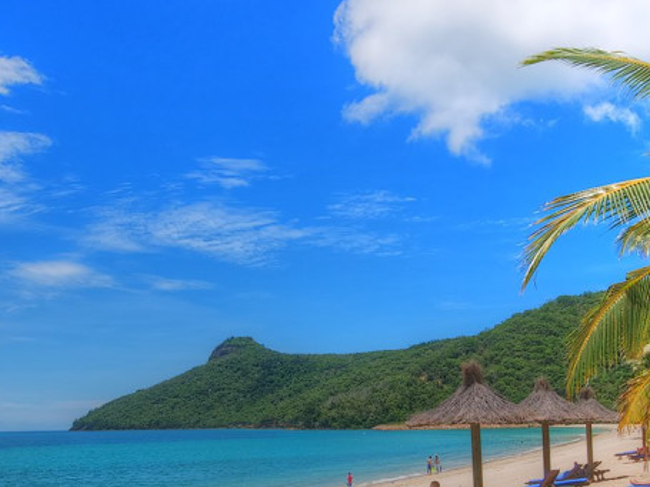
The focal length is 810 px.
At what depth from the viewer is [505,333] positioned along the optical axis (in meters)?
77.8

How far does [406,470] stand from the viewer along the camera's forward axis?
1496 inches

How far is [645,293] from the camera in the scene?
7.93 meters

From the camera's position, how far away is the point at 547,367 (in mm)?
54751

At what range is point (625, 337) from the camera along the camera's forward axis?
27.1 ft

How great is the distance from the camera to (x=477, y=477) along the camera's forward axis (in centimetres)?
1256

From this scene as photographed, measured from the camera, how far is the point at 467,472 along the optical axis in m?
30.4

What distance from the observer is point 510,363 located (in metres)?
60.2

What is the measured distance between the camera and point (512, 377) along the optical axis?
55.9 m
